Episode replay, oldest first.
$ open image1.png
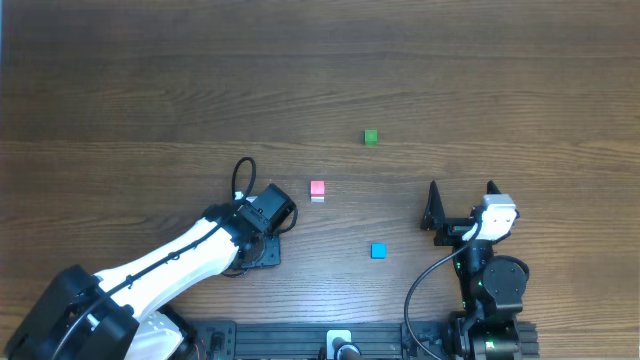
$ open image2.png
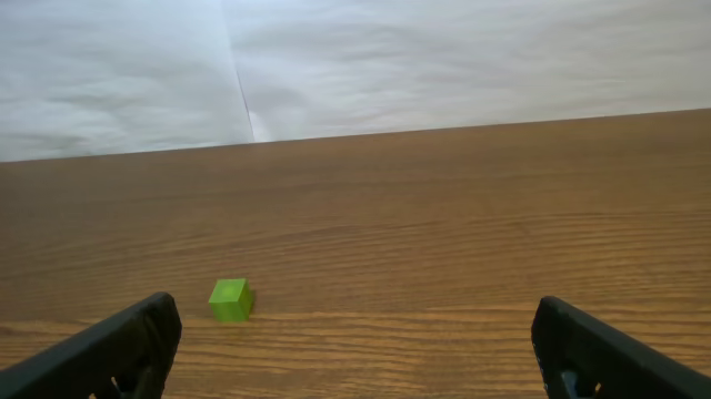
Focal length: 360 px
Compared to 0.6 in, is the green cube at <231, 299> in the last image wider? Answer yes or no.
Yes
